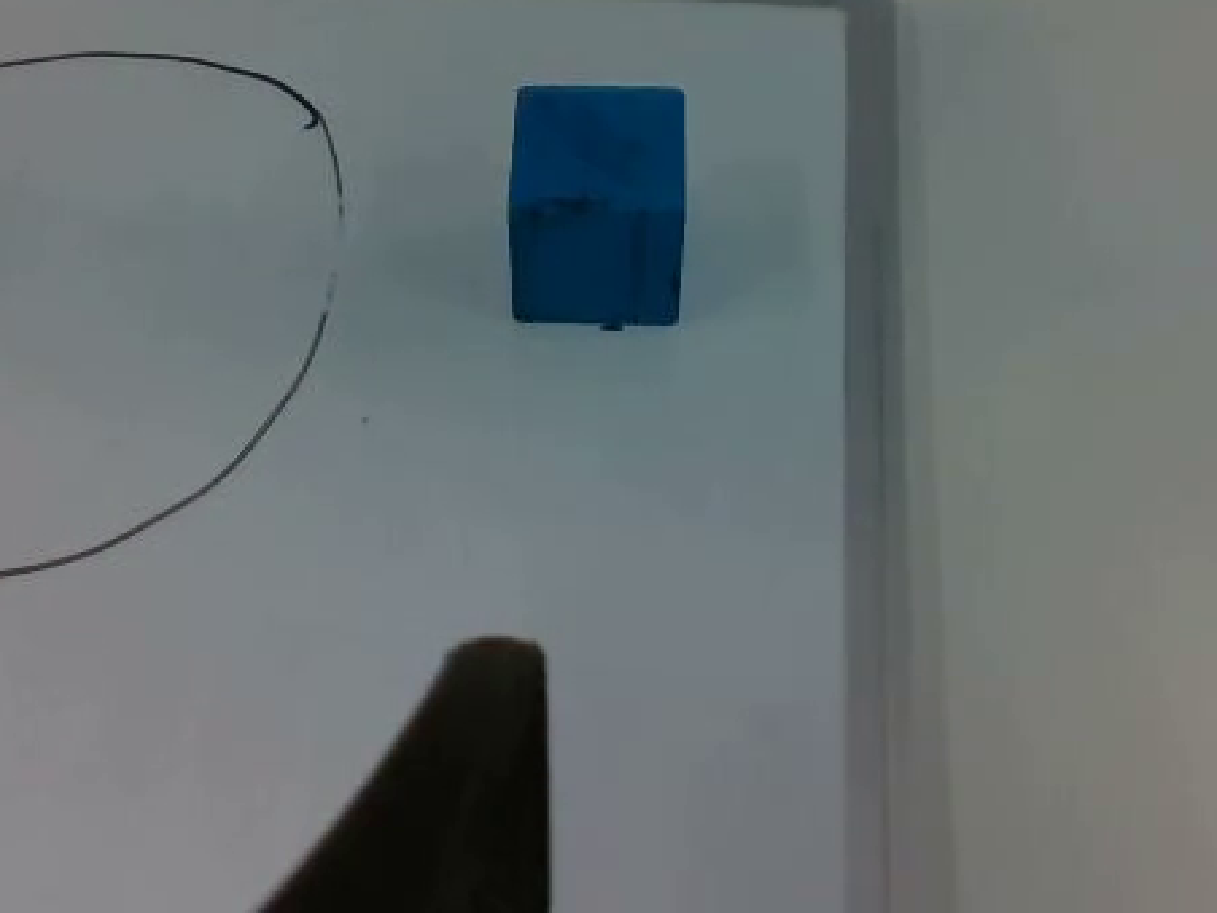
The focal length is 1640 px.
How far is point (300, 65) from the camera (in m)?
0.56
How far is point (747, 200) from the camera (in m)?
0.52
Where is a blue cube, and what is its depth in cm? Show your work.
Pixel: (599, 203)
Opposite edges: (596, 87), (596, 324)
Size in the image = 324 - 87 = 237 px
Actual size ≈ 6.9 cm
Distance from the camera = focal length · actual size / size in the image = 1640 · 6.9 / 237 = 47.7 cm
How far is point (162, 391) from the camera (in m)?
0.47
